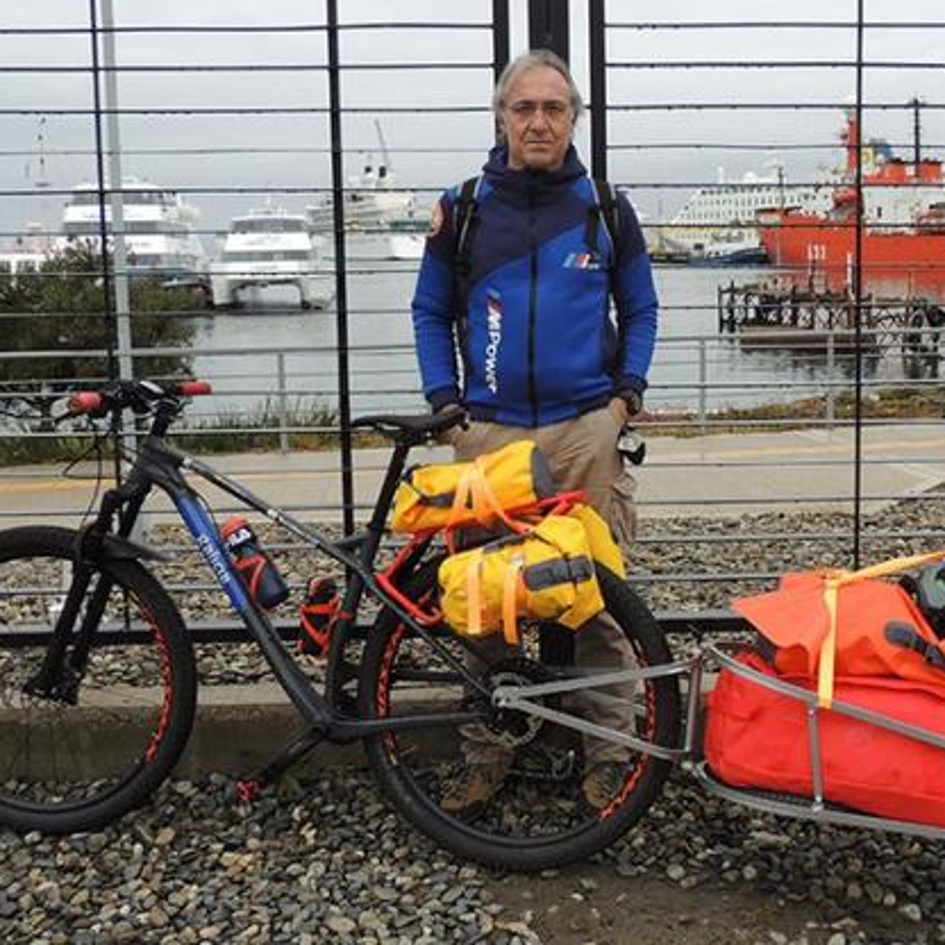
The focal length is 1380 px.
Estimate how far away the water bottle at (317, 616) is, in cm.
379.9
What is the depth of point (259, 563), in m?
3.807
